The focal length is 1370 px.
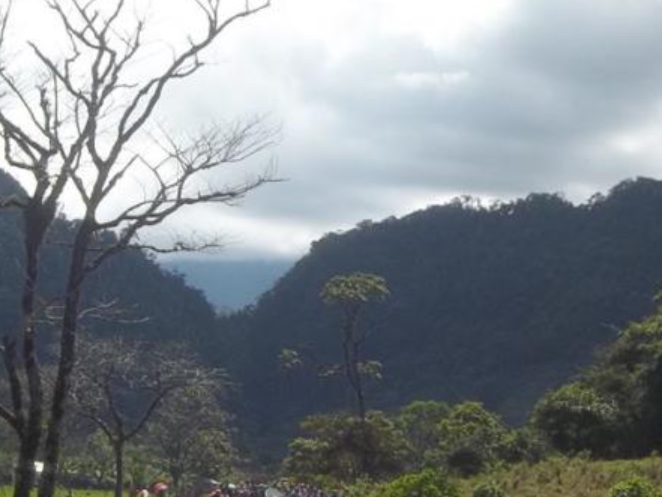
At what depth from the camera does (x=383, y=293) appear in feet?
219

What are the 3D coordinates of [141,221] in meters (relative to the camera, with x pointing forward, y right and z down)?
(25.67, -3.56, -0.51)

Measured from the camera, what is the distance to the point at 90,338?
46.2 m

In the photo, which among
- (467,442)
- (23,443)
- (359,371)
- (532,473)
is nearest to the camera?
(23,443)

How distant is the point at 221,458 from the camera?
6344 cm

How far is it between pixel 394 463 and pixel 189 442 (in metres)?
10.2

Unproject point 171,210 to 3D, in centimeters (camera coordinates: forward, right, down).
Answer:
(2594, -302, -71)

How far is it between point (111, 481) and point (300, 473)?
15.0 m

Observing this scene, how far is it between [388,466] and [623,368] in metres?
12.2

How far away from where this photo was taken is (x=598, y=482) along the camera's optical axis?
37056 millimetres

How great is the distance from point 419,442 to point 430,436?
69 centimetres

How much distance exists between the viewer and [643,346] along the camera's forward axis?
61.5 m

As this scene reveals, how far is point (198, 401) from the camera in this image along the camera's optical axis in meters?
61.6

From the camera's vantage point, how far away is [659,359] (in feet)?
186

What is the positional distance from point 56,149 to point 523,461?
32362mm

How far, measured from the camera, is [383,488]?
38.9 meters

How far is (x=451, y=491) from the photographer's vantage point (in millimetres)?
35942

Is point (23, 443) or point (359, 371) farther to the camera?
point (359, 371)

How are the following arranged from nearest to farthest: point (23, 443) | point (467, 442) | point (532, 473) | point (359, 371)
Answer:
1. point (23, 443)
2. point (532, 473)
3. point (467, 442)
4. point (359, 371)

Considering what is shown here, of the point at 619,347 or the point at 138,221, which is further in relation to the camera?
the point at 619,347

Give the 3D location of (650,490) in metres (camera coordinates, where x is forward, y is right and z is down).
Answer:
(22.09, 5.18, 3.92)

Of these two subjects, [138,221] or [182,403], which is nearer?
[138,221]

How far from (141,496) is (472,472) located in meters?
24.5
